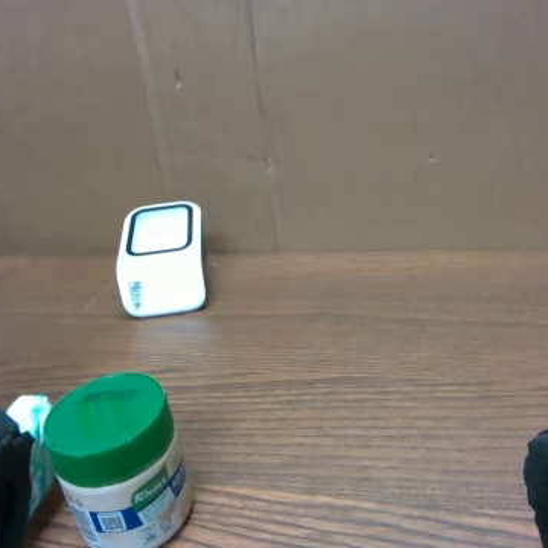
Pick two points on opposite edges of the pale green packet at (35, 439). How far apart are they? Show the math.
Physical size: about 6.1 cm
Edge pixels: (25, 394), (47, 491)
Apparent size = sqrt((47 - 25)^2 + (491 - 394)^2) = 99 px
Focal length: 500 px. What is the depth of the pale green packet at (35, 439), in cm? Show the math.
Depth = focal length * physical size / apparent size = 500 * 6.1 / 99 = 30.8 cm
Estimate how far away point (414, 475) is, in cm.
31.1
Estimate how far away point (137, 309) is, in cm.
52.5
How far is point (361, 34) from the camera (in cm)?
53.0
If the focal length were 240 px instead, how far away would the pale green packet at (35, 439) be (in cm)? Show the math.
Depth = focal length * physical size / apparent size = 240 * 6.1 / 99 = 14.8 cm
